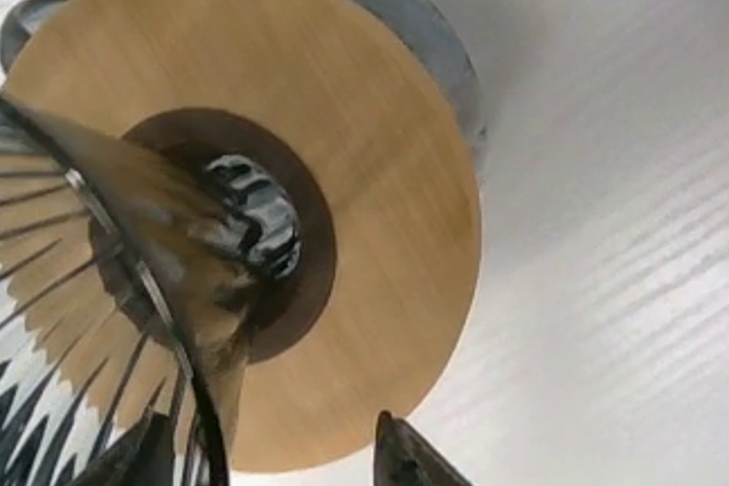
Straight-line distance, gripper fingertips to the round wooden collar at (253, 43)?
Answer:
approximately 0.084m
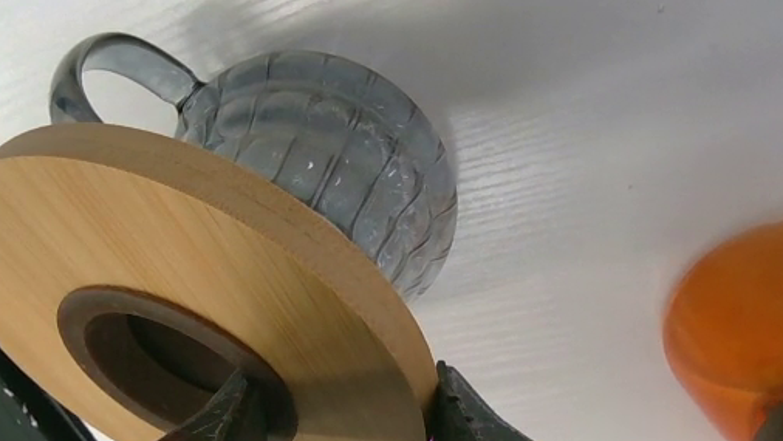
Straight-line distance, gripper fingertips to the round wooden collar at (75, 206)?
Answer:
approximately 0.074m
